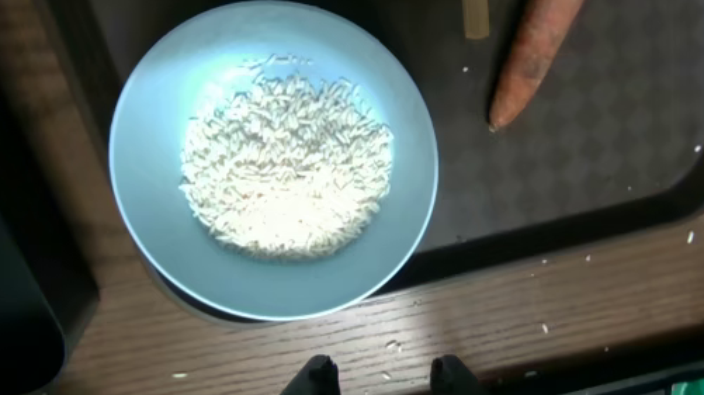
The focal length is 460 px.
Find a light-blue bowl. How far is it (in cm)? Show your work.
Location: (250, 31)
Edges: (110, 160), (437, 160)
Apparent size = 437 - 110 = 327 px
Real size ~ 11.8 cm
Depth = focal length * real size / apparent size = 460 * 11.8 / 327 = 16.6 cm
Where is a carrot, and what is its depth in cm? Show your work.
Location: (552, 7)
Edges: (515, 42), (554, 57)
Apparent size = sqrt((554 - 515)**2 + (57 - 42)**2) = 42 px
Real size ~ 1.8 cm
Depth = focal length * real size / apparent size = 460 * 1.8 / 42 = 19.7 cm
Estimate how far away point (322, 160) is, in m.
0.20
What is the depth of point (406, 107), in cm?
17.6
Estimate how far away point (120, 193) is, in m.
0.16
